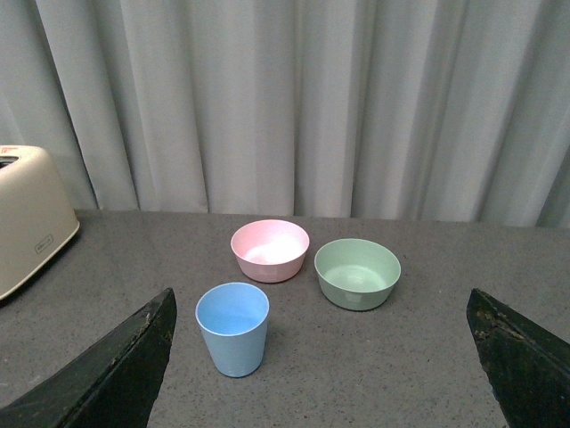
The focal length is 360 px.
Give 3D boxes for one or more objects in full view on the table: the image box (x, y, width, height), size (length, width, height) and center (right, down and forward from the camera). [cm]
1. blue cup: [195, 283, 75, 94], [7.7, 7.6, 8.2], [-5.7, 13.5, 39.8] cm

